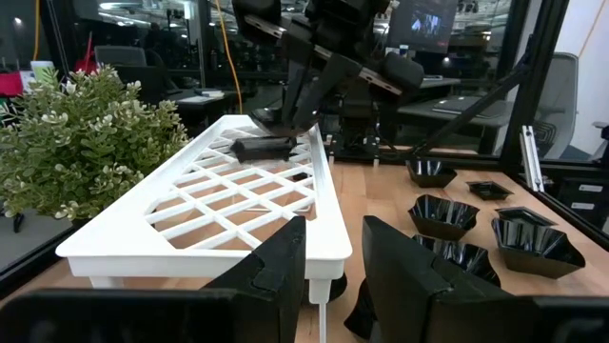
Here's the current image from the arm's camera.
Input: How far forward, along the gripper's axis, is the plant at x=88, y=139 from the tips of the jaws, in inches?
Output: Something like 6 inches.
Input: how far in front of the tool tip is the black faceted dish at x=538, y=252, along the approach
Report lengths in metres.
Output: Approx. 0.23 metres.
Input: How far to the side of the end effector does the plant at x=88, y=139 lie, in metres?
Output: Approximately 0.20 metres to the left.
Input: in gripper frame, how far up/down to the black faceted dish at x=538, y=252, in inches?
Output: Move the gripper 6 inches down.
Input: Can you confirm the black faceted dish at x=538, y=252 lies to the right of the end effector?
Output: yes
